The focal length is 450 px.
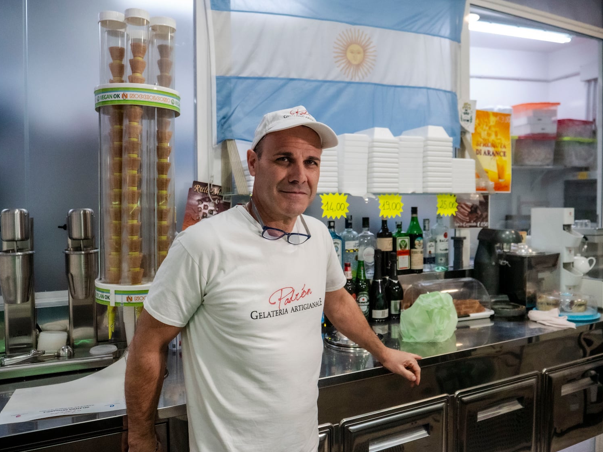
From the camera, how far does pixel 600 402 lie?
93.2 inches

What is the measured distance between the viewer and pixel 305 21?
233 cm

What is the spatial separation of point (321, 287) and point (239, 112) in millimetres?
1131

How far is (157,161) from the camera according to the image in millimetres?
1661

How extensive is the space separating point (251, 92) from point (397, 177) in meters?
0.83

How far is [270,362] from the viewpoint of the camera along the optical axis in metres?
1.21

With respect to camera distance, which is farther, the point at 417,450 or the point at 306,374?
the point at 417,450

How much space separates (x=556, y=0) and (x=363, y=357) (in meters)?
3.10

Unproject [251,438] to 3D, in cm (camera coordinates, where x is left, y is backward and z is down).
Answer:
(13, -118, 57)

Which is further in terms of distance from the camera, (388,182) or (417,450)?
(388,182)

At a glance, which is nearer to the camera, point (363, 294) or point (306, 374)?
point (306, 374)

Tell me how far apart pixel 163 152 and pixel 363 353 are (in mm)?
1146

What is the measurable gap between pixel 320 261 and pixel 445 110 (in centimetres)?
171

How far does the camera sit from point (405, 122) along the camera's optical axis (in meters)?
2.56

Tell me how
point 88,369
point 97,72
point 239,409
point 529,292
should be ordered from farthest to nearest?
point 529,292 > point 97,72 > point 88,369 > point 239,409

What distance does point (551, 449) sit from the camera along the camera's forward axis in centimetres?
217

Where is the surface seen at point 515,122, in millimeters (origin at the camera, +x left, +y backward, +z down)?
(-1599, -3357, -769)

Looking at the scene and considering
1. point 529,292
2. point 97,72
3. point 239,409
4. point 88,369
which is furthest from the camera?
point 529,292

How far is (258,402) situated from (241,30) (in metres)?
1.75

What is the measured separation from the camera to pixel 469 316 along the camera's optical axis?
2.35 m

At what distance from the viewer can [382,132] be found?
7.16ft

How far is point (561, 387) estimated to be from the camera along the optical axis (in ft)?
7.26

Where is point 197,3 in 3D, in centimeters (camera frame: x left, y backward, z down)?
(50, -214, -107)
